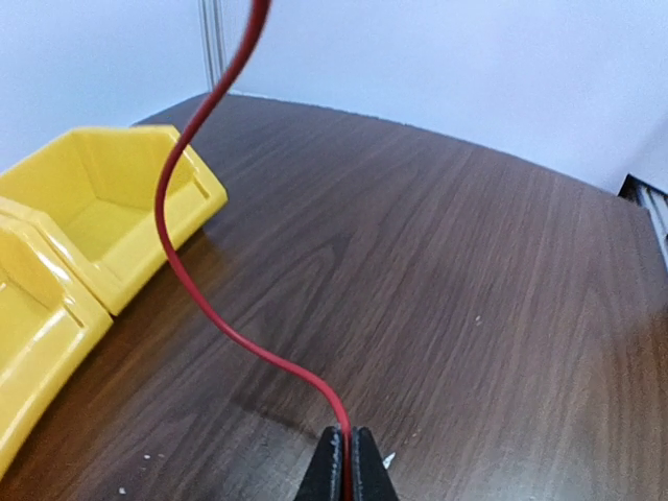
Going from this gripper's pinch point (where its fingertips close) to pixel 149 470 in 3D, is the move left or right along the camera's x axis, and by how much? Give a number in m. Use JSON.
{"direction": "left", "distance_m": 0.091}

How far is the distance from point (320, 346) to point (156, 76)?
0.55m

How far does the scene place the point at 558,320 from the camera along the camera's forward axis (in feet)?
0.64

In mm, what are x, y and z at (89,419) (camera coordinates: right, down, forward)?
(-135, 84, 141)

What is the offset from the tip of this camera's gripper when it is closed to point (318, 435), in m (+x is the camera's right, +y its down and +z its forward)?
(-0.012, 0.027, 0.054)

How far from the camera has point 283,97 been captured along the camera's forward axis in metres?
0.56

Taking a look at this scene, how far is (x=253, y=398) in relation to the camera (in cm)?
16.1

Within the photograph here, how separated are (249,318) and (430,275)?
117mm

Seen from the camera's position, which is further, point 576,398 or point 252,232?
point 252,232

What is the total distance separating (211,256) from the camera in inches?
9.27

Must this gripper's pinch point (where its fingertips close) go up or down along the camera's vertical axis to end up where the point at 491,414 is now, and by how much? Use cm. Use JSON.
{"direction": "down", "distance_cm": 2.3}

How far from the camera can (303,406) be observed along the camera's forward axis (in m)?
0.16

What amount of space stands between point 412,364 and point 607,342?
136mm

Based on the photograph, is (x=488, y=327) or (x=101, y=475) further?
(x=488, y=327)

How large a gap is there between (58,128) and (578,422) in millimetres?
641

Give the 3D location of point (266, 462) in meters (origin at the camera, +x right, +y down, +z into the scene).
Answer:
(-0.034, 0.090, 0.137)

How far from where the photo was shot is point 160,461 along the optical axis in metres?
0.13

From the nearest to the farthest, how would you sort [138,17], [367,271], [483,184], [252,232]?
[367,271] → [252,232] → [483,184] → [138,17]

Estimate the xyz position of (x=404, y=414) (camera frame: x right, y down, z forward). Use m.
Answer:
(0.030, 0.073, 0.156)

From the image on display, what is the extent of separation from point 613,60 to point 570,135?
115 mm

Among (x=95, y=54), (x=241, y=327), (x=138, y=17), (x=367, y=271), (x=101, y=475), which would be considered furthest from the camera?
(x=138, y=17)

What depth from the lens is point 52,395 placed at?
123mm

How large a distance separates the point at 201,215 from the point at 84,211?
16.6cm

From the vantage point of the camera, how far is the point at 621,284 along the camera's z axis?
0.716 ft

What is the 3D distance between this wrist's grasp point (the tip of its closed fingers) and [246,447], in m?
0.07

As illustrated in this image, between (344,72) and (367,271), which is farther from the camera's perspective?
(344,72)

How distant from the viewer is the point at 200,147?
372mm
